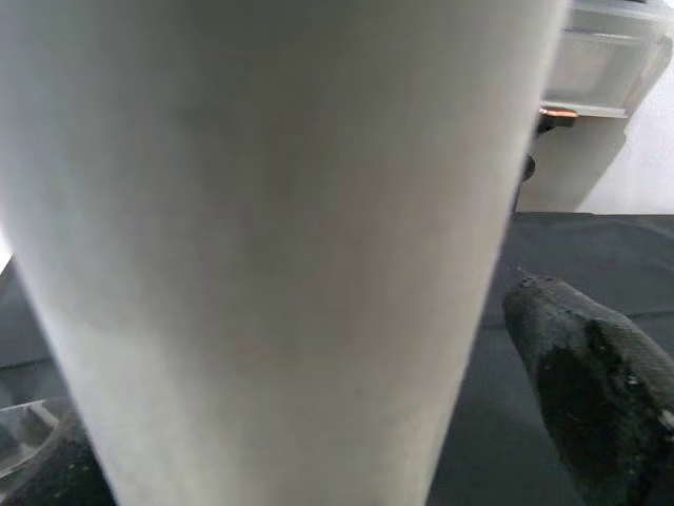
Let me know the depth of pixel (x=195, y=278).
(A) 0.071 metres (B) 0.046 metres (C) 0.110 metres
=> B
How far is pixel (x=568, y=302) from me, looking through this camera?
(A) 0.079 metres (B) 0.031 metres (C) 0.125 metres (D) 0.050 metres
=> A
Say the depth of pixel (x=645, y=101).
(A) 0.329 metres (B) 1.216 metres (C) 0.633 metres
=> C
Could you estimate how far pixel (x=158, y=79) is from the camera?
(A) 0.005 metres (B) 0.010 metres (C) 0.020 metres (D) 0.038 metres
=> D
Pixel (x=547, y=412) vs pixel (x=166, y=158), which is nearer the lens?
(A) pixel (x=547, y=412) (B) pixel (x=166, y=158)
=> B
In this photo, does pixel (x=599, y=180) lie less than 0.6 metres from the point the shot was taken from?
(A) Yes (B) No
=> B
